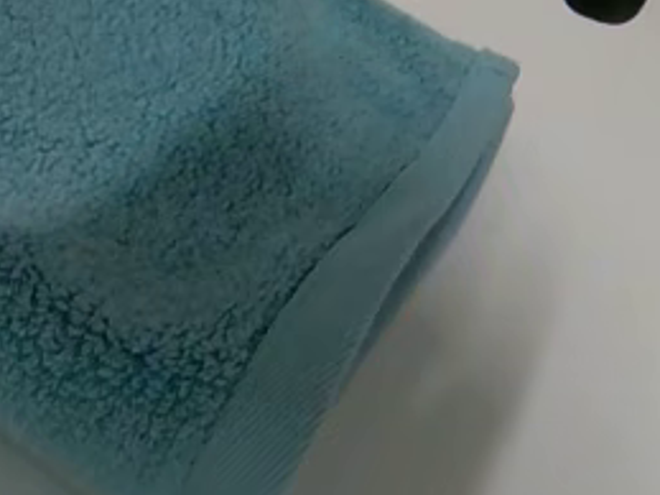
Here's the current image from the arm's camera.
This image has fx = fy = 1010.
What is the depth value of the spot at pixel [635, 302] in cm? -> 28.9 cm or so.
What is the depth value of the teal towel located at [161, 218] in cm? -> 20.6 cm or so.
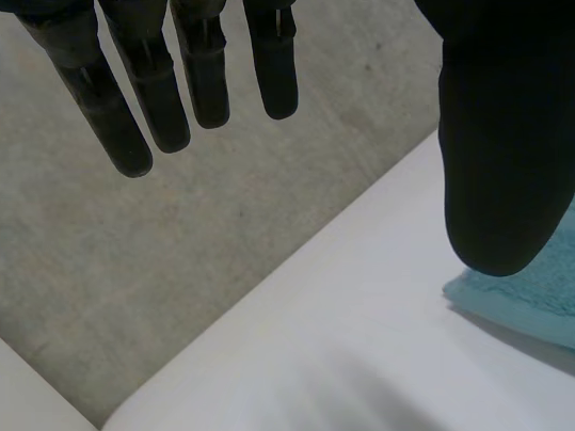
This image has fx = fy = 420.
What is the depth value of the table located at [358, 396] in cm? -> 29.4 cm or so.
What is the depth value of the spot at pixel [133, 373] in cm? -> 60.5 cm or so.
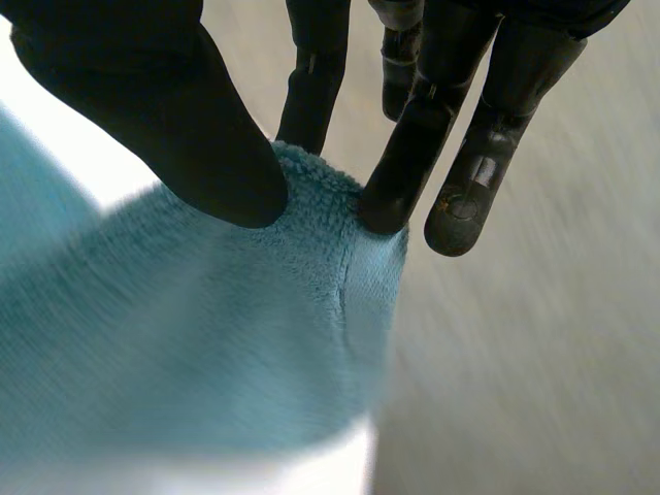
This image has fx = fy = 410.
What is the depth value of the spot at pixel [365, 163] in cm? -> 57.6 cm or so.
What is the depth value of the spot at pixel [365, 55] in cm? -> 52.2 cm or so.
